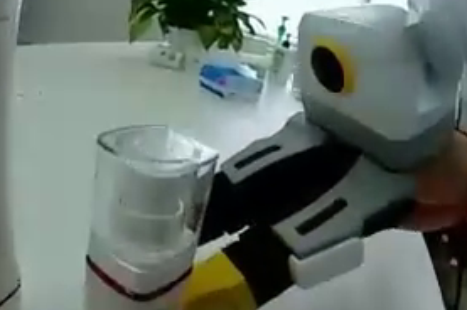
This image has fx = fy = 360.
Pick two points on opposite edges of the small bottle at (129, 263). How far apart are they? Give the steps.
Real span ≈ 3.3 cm
Edges: (86, 259), (190, 269)
Span in pixels = √((190 − 86)² + (269 − 259)²) = 104 px
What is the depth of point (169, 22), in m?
0.984
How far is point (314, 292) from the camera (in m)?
0.236
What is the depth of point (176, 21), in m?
0.973
